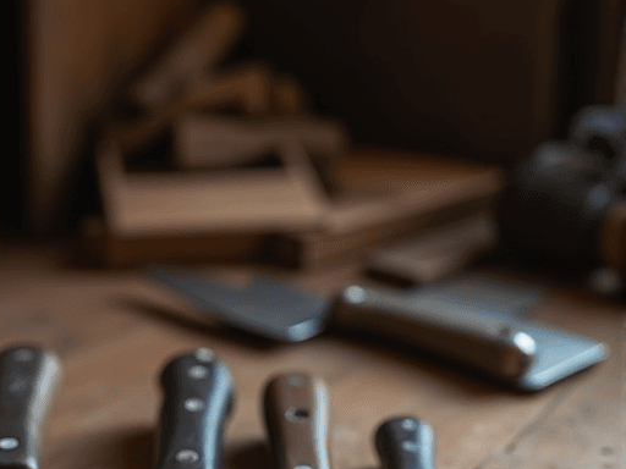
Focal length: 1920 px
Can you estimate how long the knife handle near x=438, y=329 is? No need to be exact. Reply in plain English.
That's around 113 mm.

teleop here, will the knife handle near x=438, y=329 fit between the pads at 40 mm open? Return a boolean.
True

